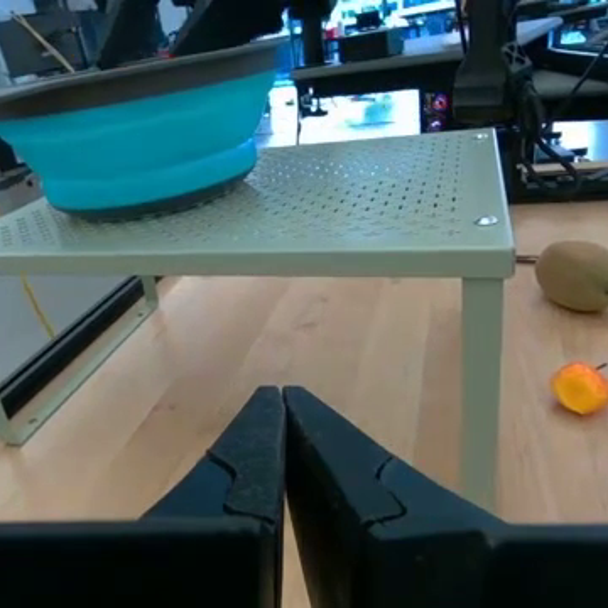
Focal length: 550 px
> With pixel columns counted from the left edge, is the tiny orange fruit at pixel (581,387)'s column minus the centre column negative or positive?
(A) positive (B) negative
A
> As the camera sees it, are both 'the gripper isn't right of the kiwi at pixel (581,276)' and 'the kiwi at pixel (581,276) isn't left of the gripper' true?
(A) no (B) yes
B
